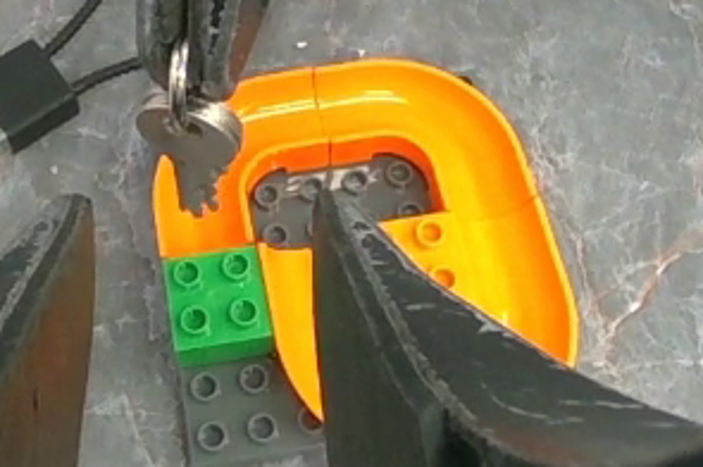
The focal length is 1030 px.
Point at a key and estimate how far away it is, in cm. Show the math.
Position in the image: (201, 144)
Opposite edges: (167, 158), (236, 119)
Size in the image = √((236 − 167)² + (158 − 119)²) = 79 px
Actual size ≈ 1.2 cm
Depth = focal length × actual size ÷ size in the image = 1030 × 1.2 ÷ 79 = 15.6 cm
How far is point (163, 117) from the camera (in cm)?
14.1
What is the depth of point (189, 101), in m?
0.14
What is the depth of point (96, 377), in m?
0.35
